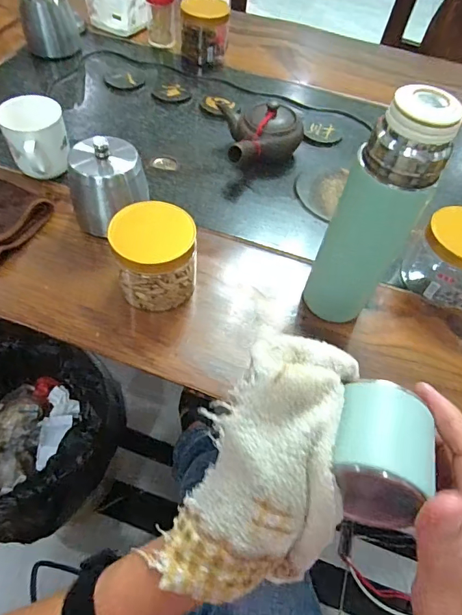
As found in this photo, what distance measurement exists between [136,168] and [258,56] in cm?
46.3

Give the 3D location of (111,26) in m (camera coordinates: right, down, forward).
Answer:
(-0.216, -0.508, 0.759)

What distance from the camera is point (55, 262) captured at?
0.479 m

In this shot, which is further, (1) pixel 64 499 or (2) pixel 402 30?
(2) pixel 402 30

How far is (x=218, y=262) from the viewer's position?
0.496 metres

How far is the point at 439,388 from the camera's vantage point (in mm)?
425

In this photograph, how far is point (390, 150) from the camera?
1.010ft

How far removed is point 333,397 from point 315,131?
0.533m

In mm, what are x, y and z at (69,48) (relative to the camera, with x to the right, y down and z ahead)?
(-281, -452, 733)

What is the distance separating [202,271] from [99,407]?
0.365m

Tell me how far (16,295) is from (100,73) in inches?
18.27

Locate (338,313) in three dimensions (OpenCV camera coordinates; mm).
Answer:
(111, 6, 433)

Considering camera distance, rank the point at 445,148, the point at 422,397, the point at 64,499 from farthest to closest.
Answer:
1. the point at 64,499
2. the point at 445,148
3. the point at 422,397

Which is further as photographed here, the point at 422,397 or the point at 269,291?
the point at 269,291

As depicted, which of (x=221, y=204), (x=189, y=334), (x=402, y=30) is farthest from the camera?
(x=402, y=30)

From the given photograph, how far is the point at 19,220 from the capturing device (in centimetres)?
47.8

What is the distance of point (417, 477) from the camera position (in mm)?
224

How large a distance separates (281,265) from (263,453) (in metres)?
0.309

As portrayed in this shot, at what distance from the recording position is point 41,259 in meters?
0.479

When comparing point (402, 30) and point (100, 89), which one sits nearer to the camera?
point (100, 89)

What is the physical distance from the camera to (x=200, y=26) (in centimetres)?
70.3

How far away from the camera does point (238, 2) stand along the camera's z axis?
1.489 meters

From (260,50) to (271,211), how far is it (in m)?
0.412
